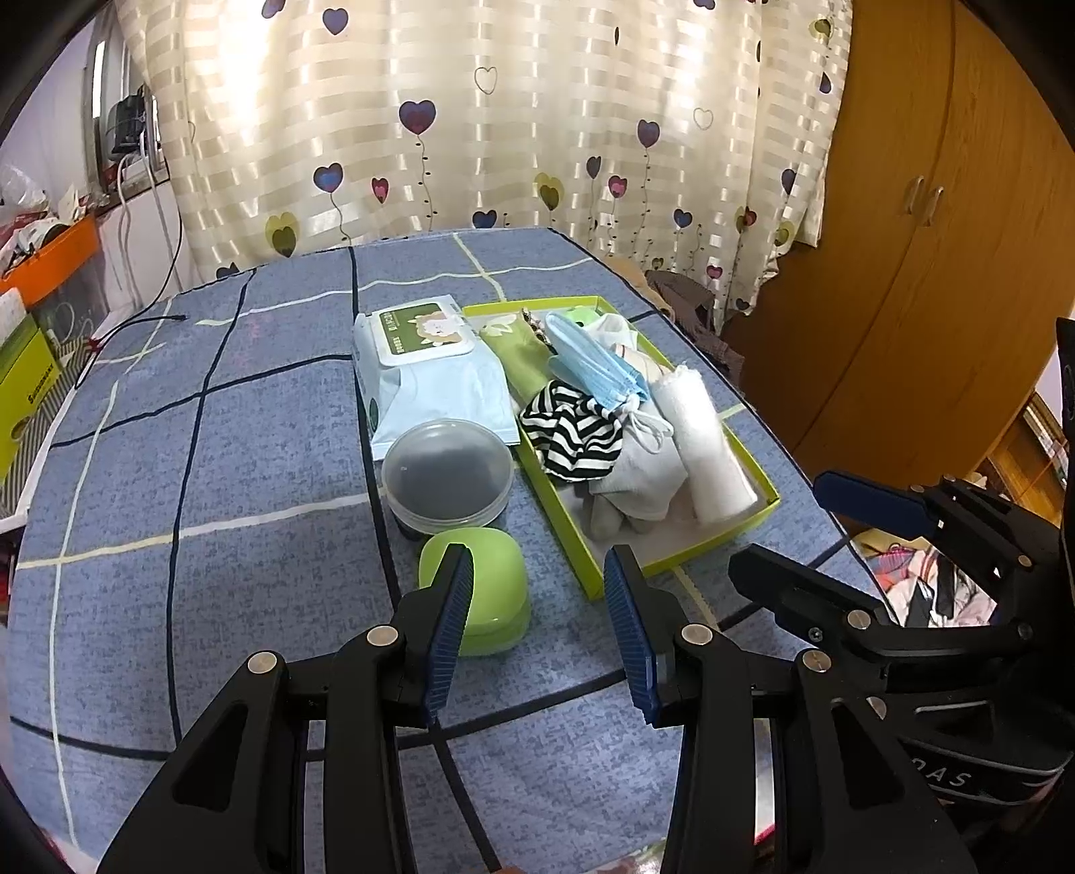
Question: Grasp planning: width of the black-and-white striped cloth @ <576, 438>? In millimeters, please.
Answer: approximately 52 millimeters

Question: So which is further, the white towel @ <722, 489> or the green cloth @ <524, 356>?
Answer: the green cloth

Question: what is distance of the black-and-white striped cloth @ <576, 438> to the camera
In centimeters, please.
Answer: approximately 24.2 centimeters

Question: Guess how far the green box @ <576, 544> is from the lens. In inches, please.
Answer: approximately 8.9 inches

